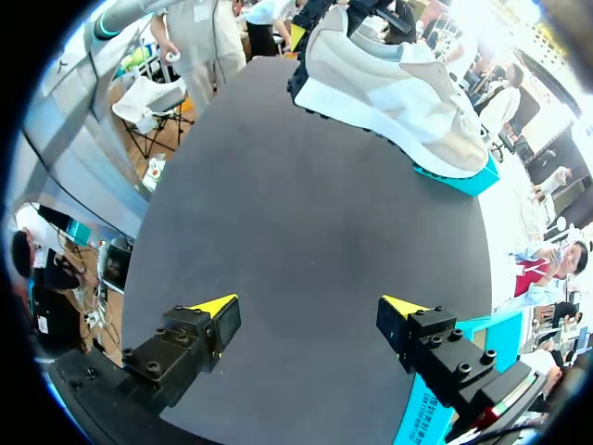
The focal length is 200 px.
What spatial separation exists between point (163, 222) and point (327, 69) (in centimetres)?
39.9

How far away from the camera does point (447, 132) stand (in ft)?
0.491

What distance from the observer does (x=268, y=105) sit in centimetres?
49.1

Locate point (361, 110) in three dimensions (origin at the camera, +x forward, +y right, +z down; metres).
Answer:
(0.169, 0.053, -0.120)

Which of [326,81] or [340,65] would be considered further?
[326,81]

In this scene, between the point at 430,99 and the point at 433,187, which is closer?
the point at 430,99

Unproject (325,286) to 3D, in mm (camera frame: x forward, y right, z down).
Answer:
(339, 28, 104)

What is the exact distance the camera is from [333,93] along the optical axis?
16.1 centimetres

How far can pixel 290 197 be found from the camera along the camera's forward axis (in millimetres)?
389

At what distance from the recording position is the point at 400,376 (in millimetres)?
287

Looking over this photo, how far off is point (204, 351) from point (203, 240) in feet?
1.022

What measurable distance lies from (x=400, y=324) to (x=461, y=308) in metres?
0.479

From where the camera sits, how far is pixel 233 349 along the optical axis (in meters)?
0.272

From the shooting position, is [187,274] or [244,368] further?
[187,274]

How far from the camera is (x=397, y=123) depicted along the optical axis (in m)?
0.167

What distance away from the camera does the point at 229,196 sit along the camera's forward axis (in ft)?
1.214

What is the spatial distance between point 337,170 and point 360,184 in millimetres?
62
